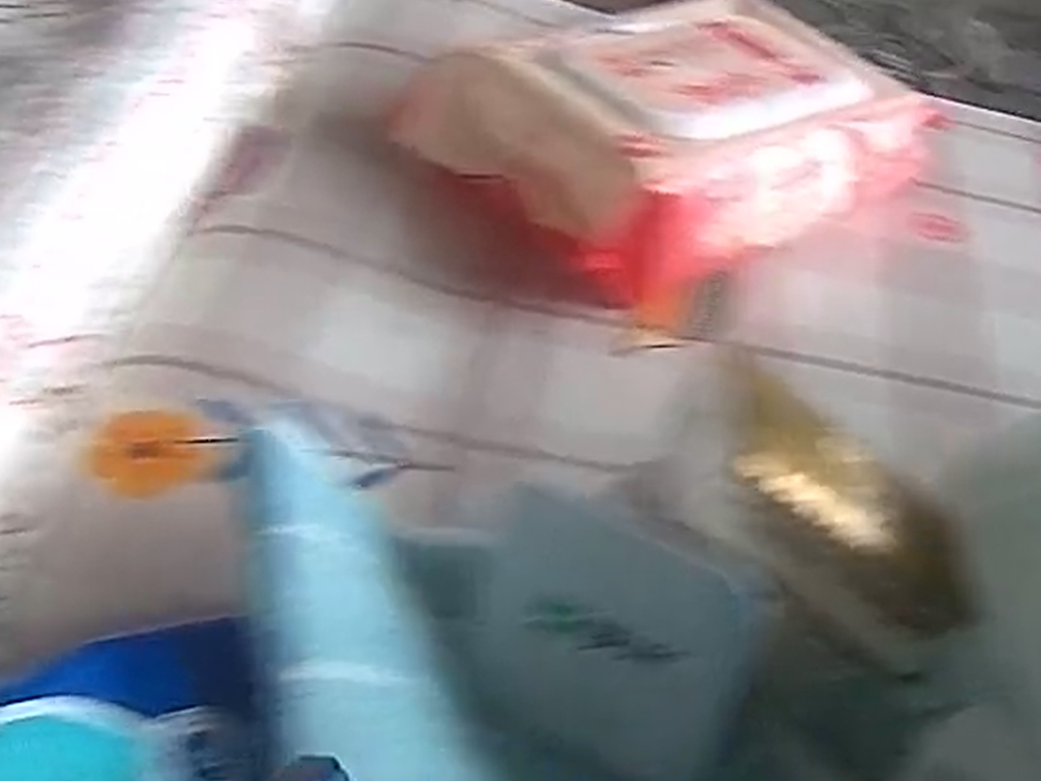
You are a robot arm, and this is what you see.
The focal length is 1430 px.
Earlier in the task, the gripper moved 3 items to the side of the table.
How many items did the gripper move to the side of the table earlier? 3 items
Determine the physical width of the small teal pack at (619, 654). 6.4 centimeters.
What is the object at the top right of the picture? It looks like a red and white soft pack with a pale beige end, possibly tissues or wipes.
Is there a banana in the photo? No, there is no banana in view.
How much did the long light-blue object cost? I can't tell its price from the photo.
